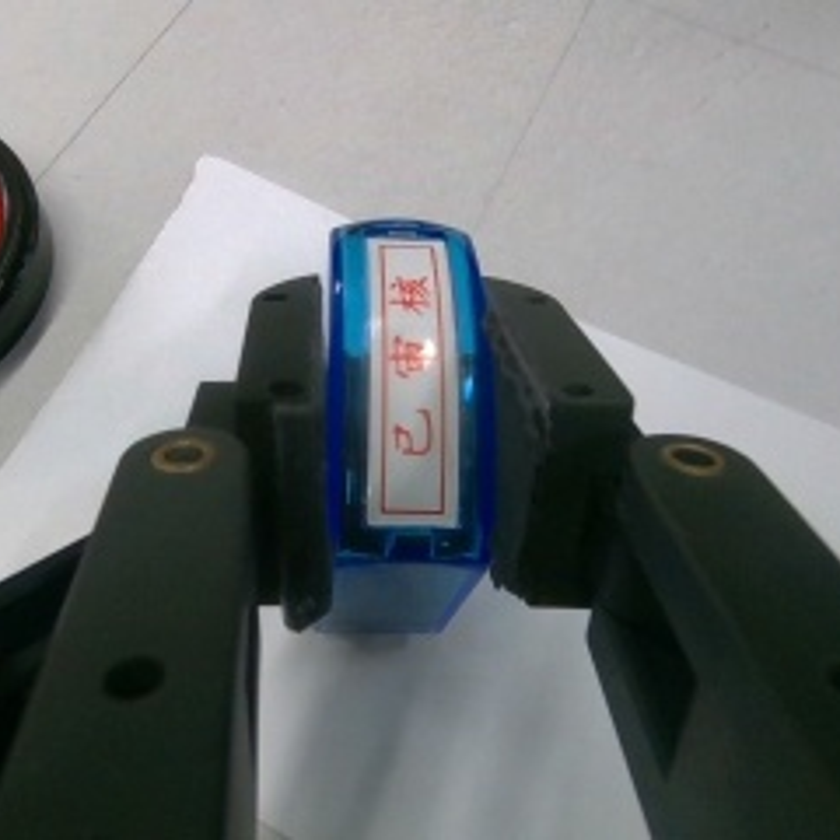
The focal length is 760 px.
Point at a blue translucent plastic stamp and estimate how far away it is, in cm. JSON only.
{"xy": [411, 411], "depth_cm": 10.1}
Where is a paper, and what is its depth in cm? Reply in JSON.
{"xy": [435, 736], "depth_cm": 12.3}
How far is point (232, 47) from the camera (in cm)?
18.6
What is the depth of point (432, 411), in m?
0.10
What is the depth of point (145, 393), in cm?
14.6
